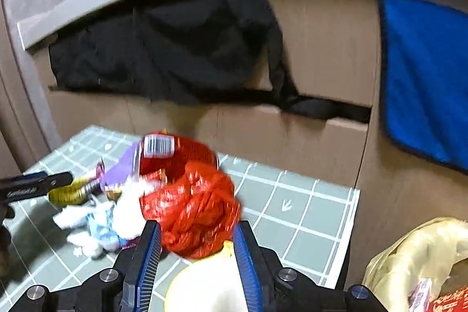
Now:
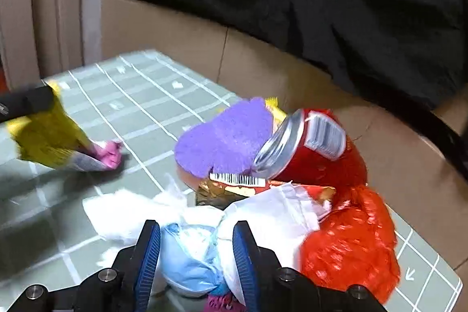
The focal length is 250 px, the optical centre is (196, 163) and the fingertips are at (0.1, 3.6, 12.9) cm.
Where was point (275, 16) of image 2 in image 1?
[137, 78]
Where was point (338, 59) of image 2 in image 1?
[179, 88]
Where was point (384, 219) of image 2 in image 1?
[206, 177]
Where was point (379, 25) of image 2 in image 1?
[191, 52]
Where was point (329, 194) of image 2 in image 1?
[163, 174]
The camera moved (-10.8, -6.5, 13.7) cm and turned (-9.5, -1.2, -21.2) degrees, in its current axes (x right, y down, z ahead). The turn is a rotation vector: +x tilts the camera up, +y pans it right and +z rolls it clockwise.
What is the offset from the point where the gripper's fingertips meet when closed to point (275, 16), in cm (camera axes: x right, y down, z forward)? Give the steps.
In image 1: (137, 78)
Lens distortion: too large to triangulate
Depth ≈ 23.7 cm
Right of the camera ≈ 9.0 cm
Down from the camera ≈ -16.7 cm
From the fingertips = (right, down, depth) - fingertips = (9.0, -16.7, 23.7) - (0.1, 3.6, 12.9) = (8.9, -20.3, 10.8) cm
Between the fingers? no
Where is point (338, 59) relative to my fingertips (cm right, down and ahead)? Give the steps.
In image 1: (179, 88)
Lens distortion: too large to triangulate
Depth ≈ 20.6 cm
Right of the camera ≈ 14.4 cm
Down from the camera ≈ -10.5 cm
From the fingertips = (right, down, depth) - fingertips = (14.4, -10.5, 20.6) - (0.1, 3.6, 12.9) = (14.3, -14.1, 7.7) cm
Between the fingers? no
